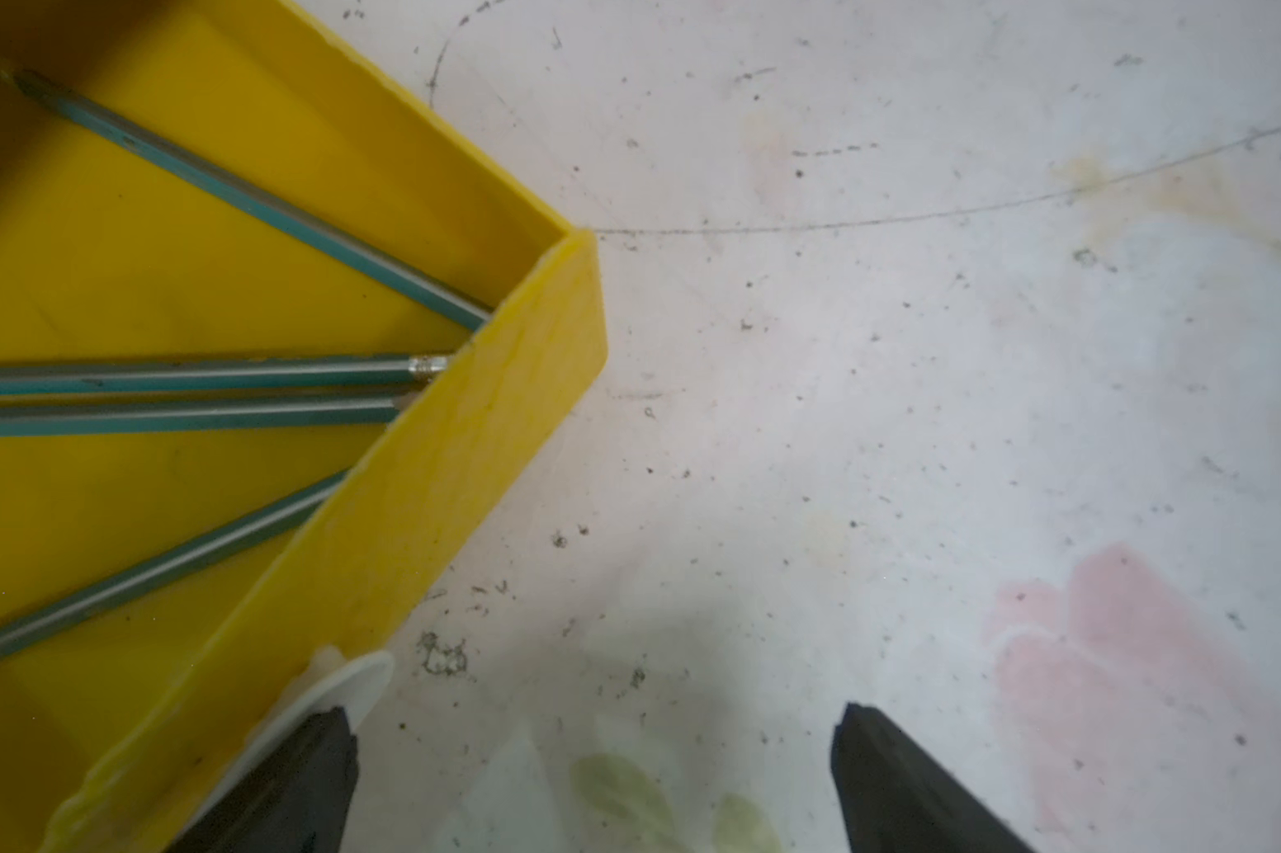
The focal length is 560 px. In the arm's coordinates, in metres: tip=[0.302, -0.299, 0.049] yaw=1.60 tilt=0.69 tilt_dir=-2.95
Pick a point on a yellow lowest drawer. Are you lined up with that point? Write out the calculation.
Yellow lowest drawer: at (8, 244)
Spot straight below the gripper: (615, 692)
Error right in the picture ~ -0.170 m
Error up in the picture ~ 0.110 m
Picture right, in the arm's axes = (cos(yaw), sin(yaw)) = (cos(1.60), sin(1.60)) = (-0.029, 1.000)
Picture up, in the arm's axes = (-sin(yaw), cos(yaw)) = (-1.000, -0.029)
Move = error right * picture right + error up * picture up = -0.170 * (-0.029, 1.000) + 0.110 * (-1.000, -0.029) = (-0.105, -0.173) m
New position = tip + move = (0.302, -0.299) + (-0.105, -0.173) = (0.197, -0.472) m
Distance to move = sqrt((-0.105)**2 + (-0.173)**2) = 0.202 m
Lined up (within 0.02 m)? 0.202 >= 0.02, so no
